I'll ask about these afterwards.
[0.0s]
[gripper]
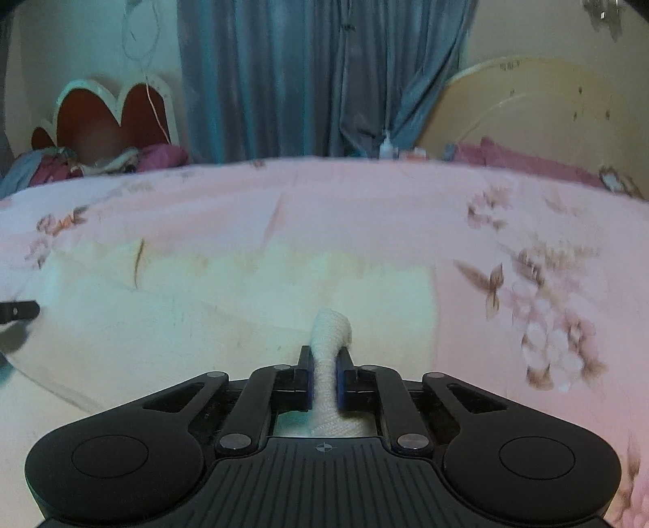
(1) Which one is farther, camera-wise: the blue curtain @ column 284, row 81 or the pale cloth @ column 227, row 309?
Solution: The blue curtain is the more distant one.
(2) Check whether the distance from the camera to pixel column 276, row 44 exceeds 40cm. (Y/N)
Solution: Y
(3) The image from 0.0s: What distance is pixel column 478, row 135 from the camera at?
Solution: Roughly 123.1cm.
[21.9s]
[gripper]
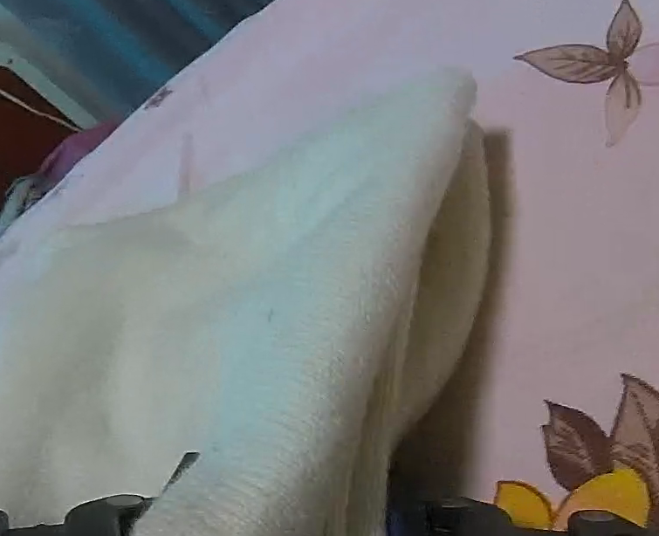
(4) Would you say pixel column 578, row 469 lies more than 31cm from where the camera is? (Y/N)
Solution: N
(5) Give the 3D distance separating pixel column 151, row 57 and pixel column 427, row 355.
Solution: Approximately 148.7cm.
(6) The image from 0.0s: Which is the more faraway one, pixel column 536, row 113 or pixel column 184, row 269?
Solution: Pixel column 536, row 113 sits farther back.
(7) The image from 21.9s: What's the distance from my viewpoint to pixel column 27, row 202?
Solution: The depth is 158.3cm.
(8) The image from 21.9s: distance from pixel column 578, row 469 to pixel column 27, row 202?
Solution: My estimate is 169.8cm.
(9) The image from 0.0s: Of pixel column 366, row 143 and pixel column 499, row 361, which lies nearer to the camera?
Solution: Pixel column 499, row 361, it seems.
